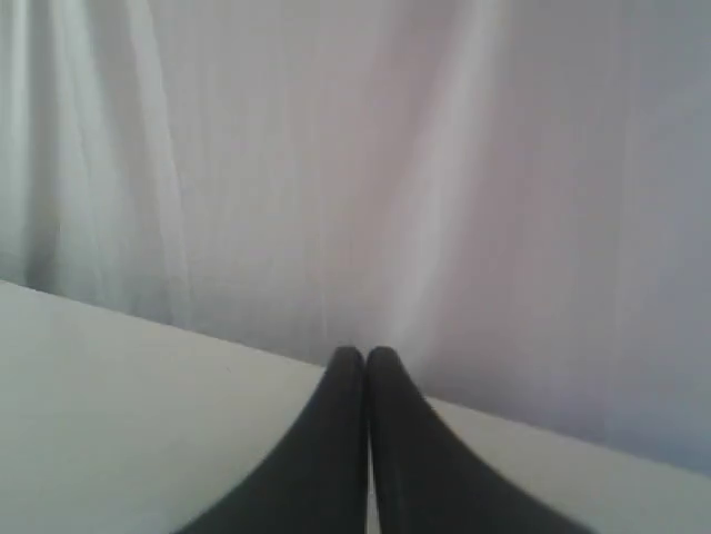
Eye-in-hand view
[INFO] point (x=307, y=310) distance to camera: 1.00 metres
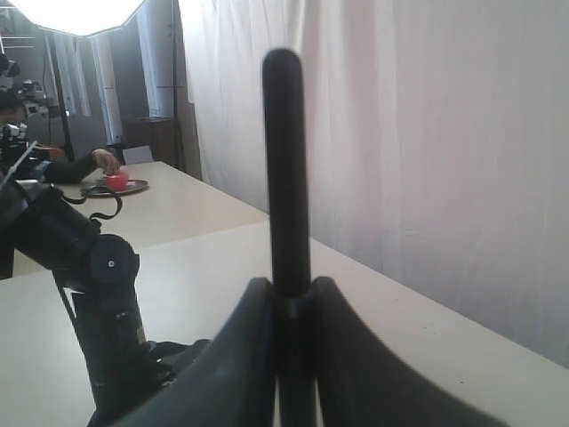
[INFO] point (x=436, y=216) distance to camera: 0.91 metres
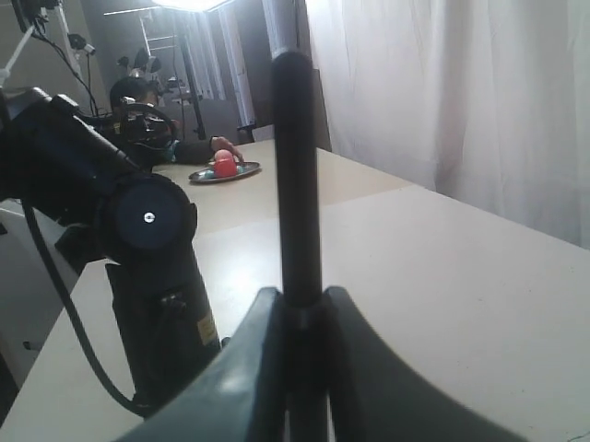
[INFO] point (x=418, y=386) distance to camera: 0.07 metres
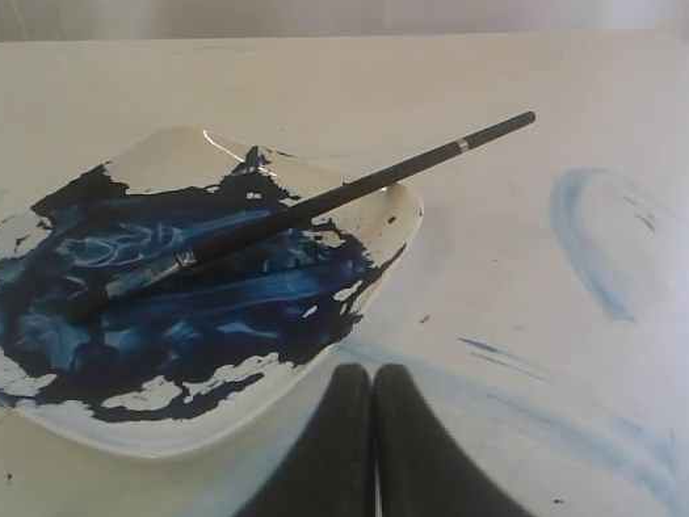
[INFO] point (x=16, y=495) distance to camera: 0.28 metres
